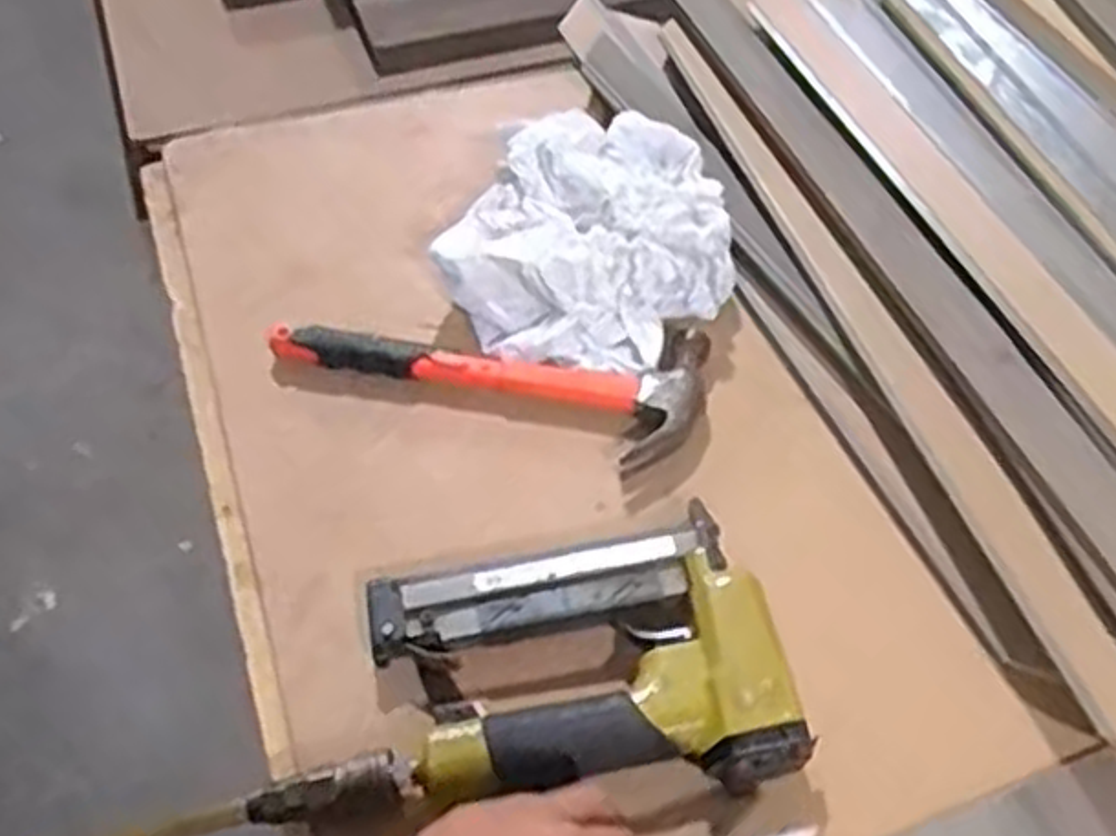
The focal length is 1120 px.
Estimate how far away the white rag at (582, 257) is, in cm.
71.0
